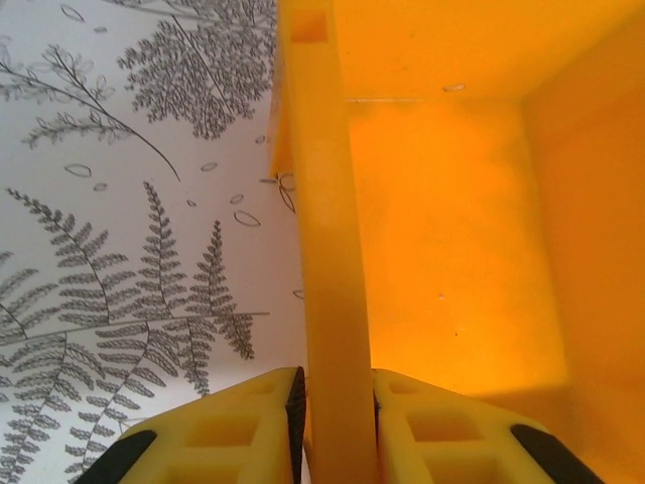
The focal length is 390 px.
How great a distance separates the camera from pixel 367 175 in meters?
0.15

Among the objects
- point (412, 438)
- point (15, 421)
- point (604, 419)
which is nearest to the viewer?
point (412, 438)

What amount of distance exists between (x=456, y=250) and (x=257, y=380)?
0.10 metres

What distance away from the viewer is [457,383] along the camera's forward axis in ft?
0.48

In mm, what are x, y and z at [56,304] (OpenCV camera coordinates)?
(-89, 20, 128)

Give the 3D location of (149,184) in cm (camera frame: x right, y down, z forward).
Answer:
(-6.3, -2.1, 13.9)

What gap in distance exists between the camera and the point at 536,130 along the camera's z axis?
16.1 cm

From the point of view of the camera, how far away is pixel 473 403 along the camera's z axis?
7.0cm

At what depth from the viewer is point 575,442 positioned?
0.15m

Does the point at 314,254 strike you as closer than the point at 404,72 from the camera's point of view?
Yes

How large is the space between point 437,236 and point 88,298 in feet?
0.42

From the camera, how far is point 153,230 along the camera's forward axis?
0.14 m

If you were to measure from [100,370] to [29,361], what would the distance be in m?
0.02

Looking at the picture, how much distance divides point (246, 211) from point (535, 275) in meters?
0.12

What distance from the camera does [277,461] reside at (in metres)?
0.06

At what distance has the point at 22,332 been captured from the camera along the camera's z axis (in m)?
0.13

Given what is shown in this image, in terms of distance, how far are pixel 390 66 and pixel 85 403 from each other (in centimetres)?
15.2

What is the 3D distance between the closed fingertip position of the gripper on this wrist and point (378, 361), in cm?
5.3

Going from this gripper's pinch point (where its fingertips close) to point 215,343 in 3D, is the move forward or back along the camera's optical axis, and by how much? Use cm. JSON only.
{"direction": "forward", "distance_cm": 4.1}

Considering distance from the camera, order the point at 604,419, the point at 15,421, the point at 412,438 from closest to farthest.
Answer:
the point at 412,438
the point at 15,421
the point at 604,419

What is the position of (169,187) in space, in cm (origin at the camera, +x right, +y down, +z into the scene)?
(-5.6, -2.0, 14.0)

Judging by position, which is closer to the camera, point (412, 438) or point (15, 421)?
point (412, 438)

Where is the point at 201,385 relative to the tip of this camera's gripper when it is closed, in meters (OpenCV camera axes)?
(-0.044, 0.014, 0.039)

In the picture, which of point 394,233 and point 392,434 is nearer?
point 392,434

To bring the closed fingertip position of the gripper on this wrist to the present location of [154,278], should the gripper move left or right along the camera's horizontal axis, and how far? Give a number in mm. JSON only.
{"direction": "left", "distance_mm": 61}

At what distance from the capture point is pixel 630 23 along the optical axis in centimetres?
12.2

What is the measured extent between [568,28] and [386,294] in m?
0.11
